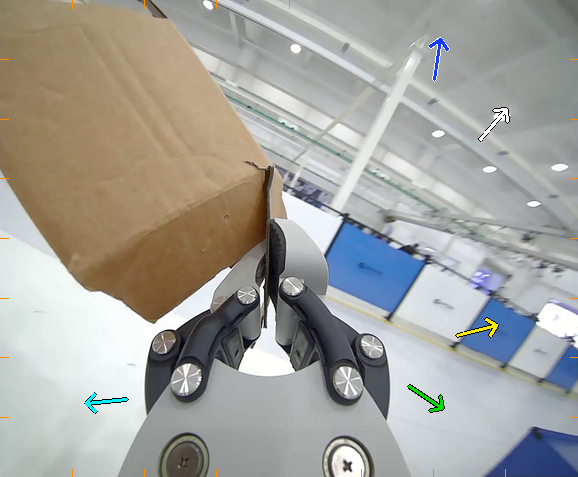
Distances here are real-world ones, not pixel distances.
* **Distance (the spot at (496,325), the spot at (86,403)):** 17.2 feet
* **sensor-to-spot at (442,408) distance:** 5.7 feet
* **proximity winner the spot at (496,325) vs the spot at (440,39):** The spot at (440,39)
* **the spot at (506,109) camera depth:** 10.0 feet
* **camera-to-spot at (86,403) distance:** 0.8 feet
